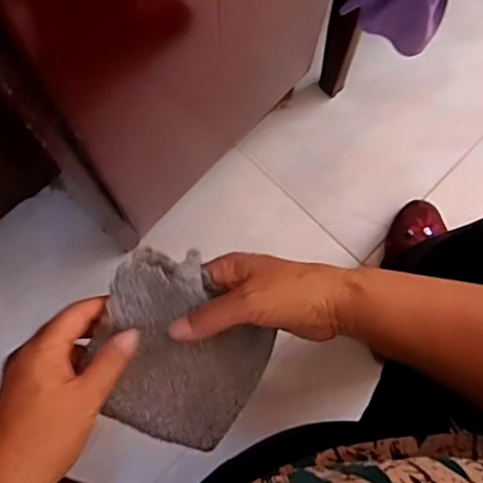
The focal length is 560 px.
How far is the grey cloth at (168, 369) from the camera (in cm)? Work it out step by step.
Edges: (198, 251), (122, 423)
True size ≈ 13.3 cm
Size in pixels = √((198 - 122)² + (423 - 251)²) = 188 px
Depth = focal length · true size / size in pixels = 560 · 13.3 / 188 = 39.6 cm
